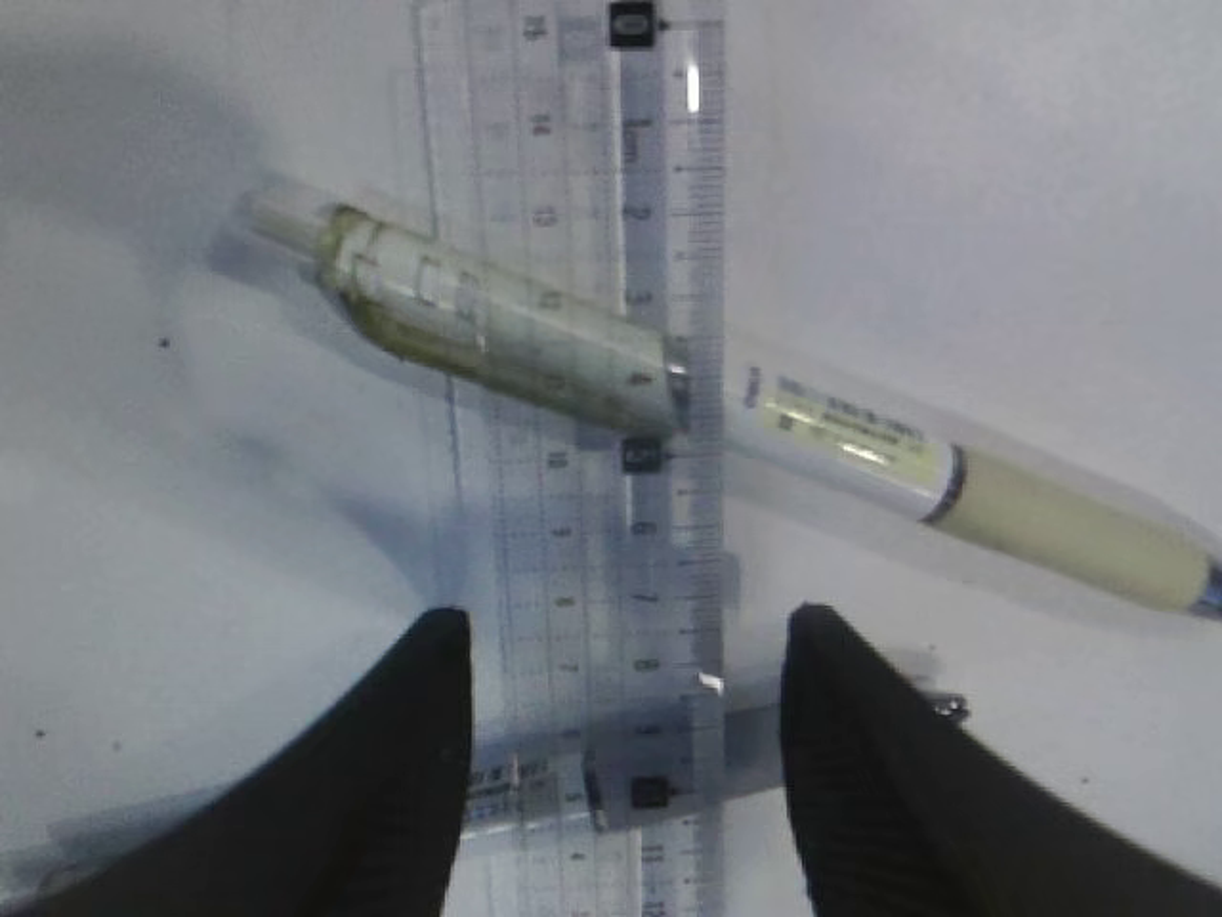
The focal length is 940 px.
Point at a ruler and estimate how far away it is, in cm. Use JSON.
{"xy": [575, 123], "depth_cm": 11.5}
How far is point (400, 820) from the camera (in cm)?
8.6
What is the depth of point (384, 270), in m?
0.114
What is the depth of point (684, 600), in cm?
13.4
